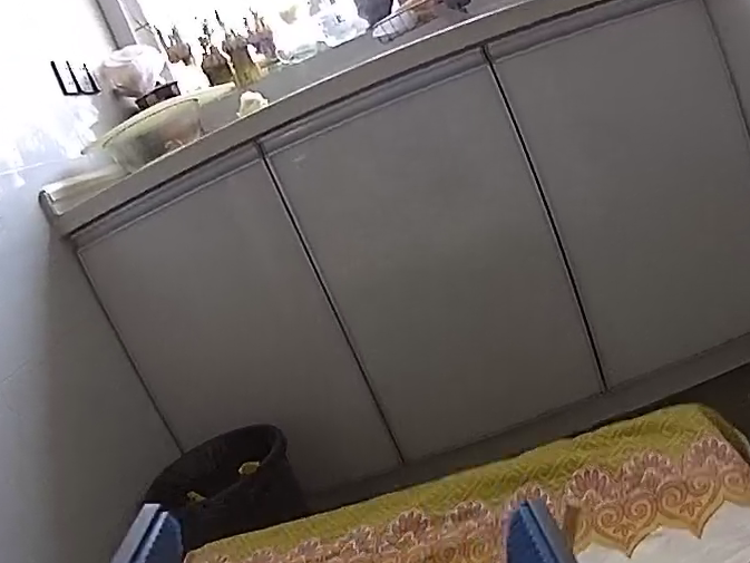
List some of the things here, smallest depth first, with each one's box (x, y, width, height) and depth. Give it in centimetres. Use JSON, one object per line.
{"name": "black trash bin", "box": [146, 425, 162, 126], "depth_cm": 101.8}
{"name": "plastic bowl", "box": [100, 97, 103, 74], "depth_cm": 129.6}

